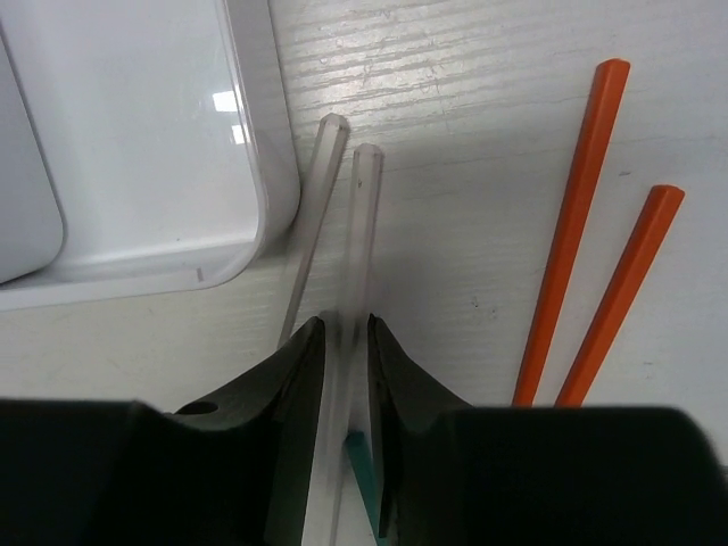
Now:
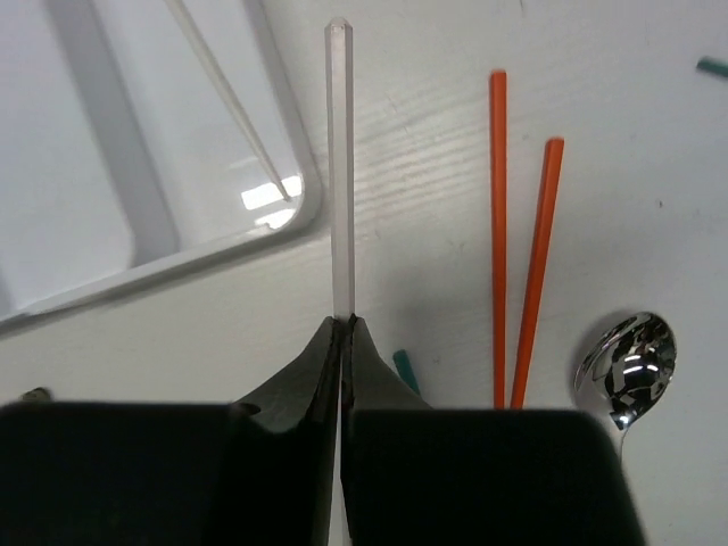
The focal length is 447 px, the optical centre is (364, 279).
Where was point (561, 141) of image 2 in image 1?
[678, 187]
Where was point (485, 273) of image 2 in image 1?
[515, 352]
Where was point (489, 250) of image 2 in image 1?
[529, 323]
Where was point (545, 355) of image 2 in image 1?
hidden
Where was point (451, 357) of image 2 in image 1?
hidden
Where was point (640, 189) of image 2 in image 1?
out of view
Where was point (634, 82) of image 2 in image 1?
out of view
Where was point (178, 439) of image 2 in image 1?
on the gripper
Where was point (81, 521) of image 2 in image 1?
on the gripper
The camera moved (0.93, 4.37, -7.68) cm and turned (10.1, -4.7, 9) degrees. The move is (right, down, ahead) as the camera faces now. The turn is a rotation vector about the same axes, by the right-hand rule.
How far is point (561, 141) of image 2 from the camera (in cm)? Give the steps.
Match in image 1: (678, 187)
Lens distortion: small
Corrected for the turn = (678, 187) rotated by (-10.1, 4.7, -9) degrees = (712, 212)
Shift in x = 712 - 561 = 151 px
Pixels from centre = 712 - 364 = 348 px
Depth = (focal length · move right - pixels from centre · move ahead) / shift = (447 · 0.93 - 348 · (-7.68)) / 151 = (415.71 - (-2672.64)) / 151 = 3088.35 / 151 = 20.5 cm
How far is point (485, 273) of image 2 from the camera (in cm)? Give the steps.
Match in image 1: (515, 352)
Lens distortion: small
Corrected for the turn = (515, 352) rotated by (-10.1, 4.7, -9) degrees = (581, 410)
Shift in y = 410 - 273 = 137 px
Pixels from centre = 410 - 279 = 131 px
Depth = (focal length · move down - pixels from centre · move ahead) / shift = (447 · 4.37 - 131 · (-7.68)) / 137 = (1953.39 - (-1006.08)) / 137 = 2959.47 / 137 = 21.6 cm
